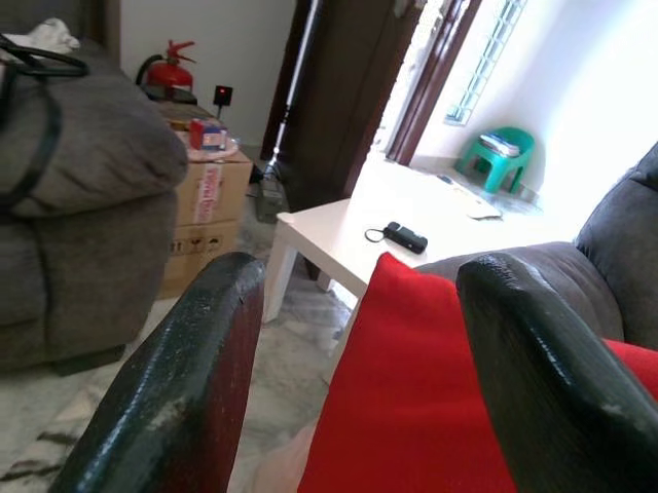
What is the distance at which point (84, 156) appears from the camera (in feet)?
1.986

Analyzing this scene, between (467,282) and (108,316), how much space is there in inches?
34.38

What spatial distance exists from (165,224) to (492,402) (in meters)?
0.793

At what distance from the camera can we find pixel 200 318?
68 mm

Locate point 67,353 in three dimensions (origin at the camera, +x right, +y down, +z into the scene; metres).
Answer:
(-0.521, 0.214, 0.812)

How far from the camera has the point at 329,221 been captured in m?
1.063

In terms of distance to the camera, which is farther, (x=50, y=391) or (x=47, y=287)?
(x=50, y=391)

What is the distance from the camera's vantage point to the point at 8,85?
65.1cm

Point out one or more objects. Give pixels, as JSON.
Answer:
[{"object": "red pillow", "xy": [411, 402]}]

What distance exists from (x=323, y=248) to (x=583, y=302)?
0.523 m

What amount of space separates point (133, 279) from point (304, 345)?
20.05 inches

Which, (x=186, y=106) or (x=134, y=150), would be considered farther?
(x=186, y=106)

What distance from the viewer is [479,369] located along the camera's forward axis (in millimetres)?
91

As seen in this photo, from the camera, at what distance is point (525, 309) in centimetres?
7.2

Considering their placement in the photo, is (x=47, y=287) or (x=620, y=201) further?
(x=620, y=201)

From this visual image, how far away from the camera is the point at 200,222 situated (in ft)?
3.419

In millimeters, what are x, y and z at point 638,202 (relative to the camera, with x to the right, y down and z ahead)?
(630, -87, 851)

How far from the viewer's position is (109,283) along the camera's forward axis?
0.782 meters
